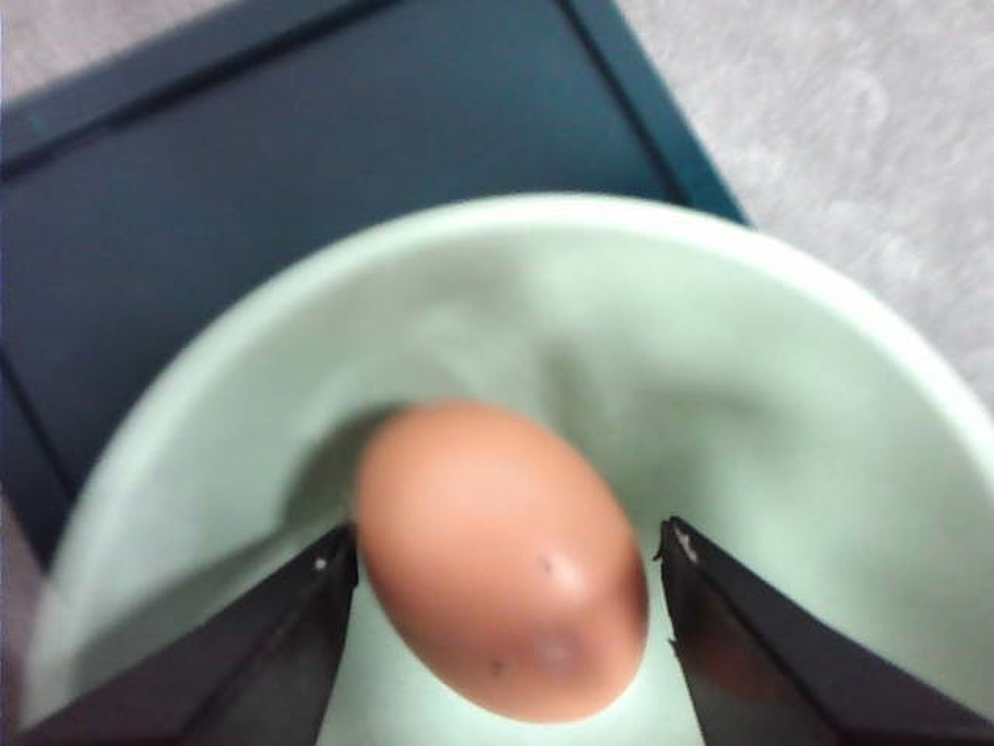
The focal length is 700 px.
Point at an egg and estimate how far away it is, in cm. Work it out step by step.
Position in the image: (499, 547)
Opposite edges: (410, 408), (596, 711)
Span in the image = √((596 − 410)² + (711 − 408)²) = 356 px
Real span ≈ 5.4 cm
Depth = focal length × real span / span in the image = 700 × 5.4 / 356 = 10.6 cm
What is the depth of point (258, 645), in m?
0.085
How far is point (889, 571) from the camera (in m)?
0.115
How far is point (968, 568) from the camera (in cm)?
10.4
